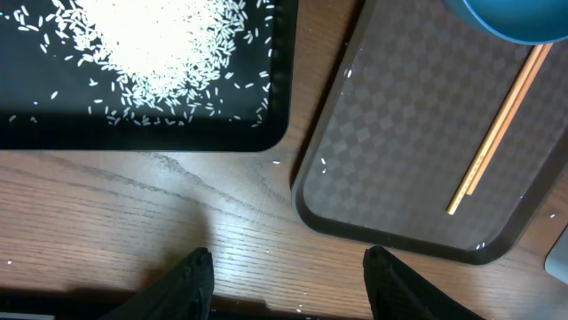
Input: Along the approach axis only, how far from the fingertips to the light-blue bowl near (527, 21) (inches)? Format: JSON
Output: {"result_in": 7.9}
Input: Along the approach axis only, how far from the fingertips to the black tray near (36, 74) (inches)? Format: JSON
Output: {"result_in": 5.5}
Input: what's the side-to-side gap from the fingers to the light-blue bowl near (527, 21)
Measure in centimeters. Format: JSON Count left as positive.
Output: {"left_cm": -20.6}
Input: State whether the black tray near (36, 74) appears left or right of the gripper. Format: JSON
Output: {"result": "left"}
